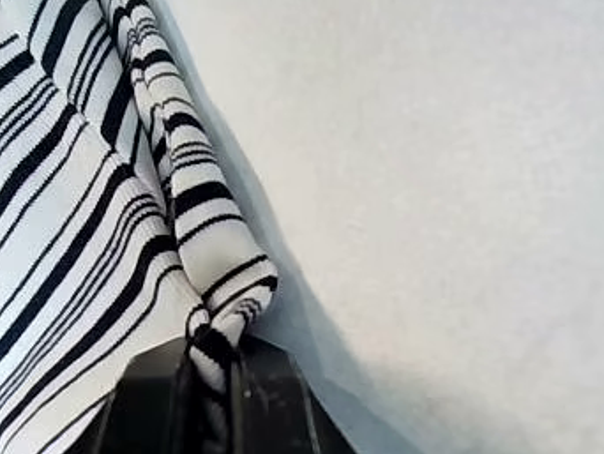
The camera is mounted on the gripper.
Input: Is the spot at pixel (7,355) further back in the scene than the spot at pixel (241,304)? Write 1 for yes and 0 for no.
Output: 1
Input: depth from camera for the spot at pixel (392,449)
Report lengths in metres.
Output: The distance from the camera to the spot at pixel (392,449) is 0.08 meters.
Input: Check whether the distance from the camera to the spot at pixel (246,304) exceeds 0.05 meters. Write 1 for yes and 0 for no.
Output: 1
